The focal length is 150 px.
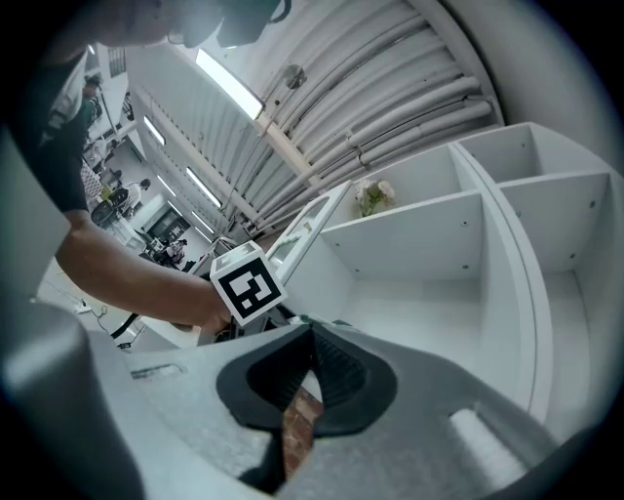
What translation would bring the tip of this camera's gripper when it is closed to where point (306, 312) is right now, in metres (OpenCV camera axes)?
(-0.010, 0.126, 0.283)

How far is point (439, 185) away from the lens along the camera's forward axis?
0.405m

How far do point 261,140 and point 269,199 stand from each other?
1.193 m

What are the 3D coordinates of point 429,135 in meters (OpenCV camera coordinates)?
(0.767, -0.746, 0.671)

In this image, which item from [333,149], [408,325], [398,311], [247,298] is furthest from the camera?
[333,149]

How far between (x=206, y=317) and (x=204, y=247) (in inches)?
286.21

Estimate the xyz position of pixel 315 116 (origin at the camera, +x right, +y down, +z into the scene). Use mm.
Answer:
(27, -1413, 1267)

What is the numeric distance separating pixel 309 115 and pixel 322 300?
1811mm

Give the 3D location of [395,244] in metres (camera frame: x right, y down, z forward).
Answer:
(0.198, -0.010, 0.327)

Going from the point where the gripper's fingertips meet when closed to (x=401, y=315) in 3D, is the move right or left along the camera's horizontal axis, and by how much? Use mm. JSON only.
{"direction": "right", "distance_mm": 244}

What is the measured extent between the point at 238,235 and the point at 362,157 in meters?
4.231

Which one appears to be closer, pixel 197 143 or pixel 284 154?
pixel 284 154

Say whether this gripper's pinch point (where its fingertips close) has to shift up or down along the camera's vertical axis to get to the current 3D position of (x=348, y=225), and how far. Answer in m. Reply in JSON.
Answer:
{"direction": "up", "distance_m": 0.112}

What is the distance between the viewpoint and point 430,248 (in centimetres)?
27.7

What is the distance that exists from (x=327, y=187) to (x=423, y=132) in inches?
39.15

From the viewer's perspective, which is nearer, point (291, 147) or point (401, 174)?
point (401, 174)

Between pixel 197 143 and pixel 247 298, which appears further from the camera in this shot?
pixel 197 143

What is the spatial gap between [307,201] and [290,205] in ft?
1.005

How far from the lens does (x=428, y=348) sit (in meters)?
0.241

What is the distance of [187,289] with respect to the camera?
13.7 centimetres

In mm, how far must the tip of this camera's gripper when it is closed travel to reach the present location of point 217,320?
127

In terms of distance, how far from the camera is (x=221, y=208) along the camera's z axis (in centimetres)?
325.7

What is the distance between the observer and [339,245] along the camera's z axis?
0.442 metres

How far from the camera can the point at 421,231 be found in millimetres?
263

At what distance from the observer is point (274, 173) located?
2208mm

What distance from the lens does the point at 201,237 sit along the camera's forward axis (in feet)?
18.552

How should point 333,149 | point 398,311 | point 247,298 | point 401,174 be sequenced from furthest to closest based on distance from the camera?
point 333,149
point 401,174
point 398,311
point 247,298
